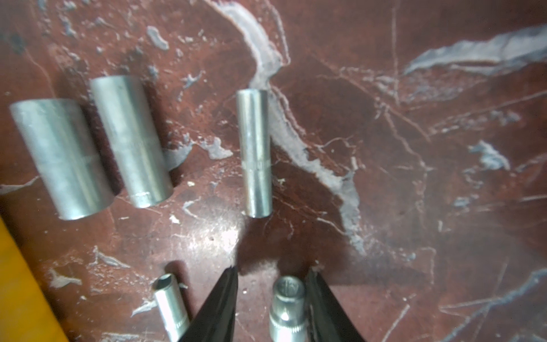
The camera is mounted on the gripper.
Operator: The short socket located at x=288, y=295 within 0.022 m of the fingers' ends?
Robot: yes
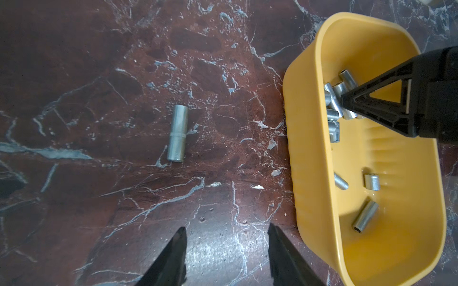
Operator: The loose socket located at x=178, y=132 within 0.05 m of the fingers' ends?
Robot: no
